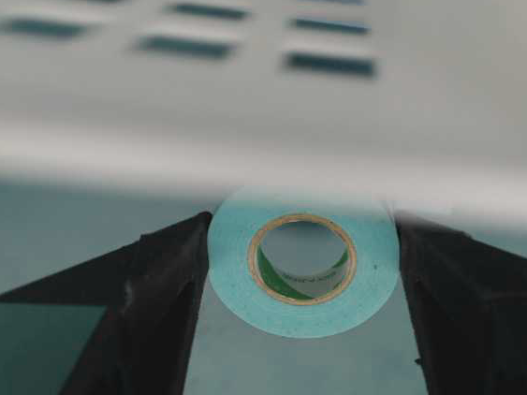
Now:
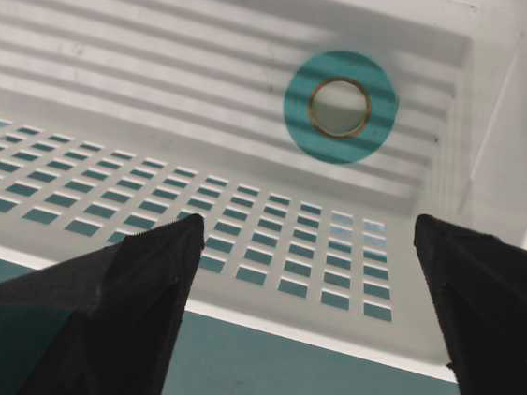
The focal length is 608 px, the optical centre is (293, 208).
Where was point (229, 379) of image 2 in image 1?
hidden
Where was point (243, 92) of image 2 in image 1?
out of view
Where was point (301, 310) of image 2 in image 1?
[46, 65]
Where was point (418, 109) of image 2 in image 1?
out of view
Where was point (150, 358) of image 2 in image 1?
on the gripper
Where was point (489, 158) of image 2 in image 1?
out of view
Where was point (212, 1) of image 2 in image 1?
out of view
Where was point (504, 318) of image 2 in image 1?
on the gripper
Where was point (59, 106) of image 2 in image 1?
out of view
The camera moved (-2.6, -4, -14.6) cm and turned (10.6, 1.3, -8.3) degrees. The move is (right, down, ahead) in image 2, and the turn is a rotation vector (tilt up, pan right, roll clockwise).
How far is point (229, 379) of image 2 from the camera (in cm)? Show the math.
Match in image 1: hidden, so can't triangulate
Estimated depth ≈ 34.4 cm
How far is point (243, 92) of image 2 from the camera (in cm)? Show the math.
Match in image 1: out of view, so can't triangulate
Estimated depth ≈ 29.5 cm
